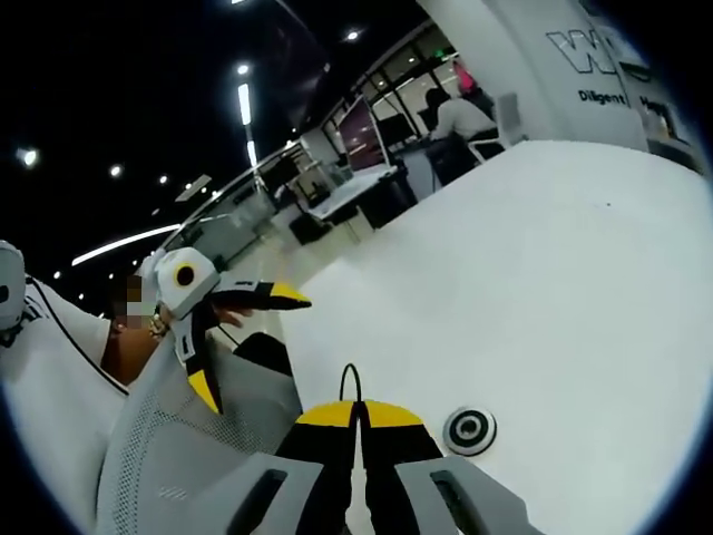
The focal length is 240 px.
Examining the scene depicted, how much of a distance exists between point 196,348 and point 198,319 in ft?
0.15

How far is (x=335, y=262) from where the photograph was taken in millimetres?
565

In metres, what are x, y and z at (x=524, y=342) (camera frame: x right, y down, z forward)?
(0.163, 0.059, 0.188)

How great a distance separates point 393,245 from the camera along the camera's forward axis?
487 mm

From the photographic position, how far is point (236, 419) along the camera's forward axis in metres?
0.20

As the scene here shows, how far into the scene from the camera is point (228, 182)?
172.67 inches

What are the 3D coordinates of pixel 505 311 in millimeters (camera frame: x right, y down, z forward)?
(164, 32, 229)

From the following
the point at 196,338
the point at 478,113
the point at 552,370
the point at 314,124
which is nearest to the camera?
the point at 552,370

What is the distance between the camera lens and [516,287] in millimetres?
244

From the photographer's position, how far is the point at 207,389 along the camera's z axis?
6.81 inches

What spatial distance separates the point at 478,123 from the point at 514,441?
6.669 ft

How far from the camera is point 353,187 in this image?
69.3cm

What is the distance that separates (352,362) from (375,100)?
15.356ft

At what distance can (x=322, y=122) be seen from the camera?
4.33 meters

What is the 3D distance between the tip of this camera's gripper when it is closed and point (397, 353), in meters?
0.15

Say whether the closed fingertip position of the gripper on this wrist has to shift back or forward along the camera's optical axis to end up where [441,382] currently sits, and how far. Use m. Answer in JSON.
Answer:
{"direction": "forward", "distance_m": 0.081}

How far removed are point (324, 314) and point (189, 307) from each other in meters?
0.23

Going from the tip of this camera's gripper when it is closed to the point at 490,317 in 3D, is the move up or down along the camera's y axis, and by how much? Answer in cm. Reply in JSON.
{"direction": "up", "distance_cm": 2.3}

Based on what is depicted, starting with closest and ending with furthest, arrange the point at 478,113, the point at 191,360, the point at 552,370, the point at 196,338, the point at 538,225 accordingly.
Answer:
the point at 552,370 → the point at 191,360 → the point at 196,338 → the point at 538,225 → the point at 478,113

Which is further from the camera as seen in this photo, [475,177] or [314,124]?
[314,124]

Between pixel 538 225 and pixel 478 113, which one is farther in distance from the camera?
pixel 478 113

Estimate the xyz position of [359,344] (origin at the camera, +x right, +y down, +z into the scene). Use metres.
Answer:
(-0.001, 0.083, 0.307)

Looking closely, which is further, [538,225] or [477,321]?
[538,225]

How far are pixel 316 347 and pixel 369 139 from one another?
58.4cm

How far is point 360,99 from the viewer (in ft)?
1.71

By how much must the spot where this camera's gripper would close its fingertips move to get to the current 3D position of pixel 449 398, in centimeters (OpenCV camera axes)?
(7.9, 4.6, 6.4)

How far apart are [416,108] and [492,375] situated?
4228 mm
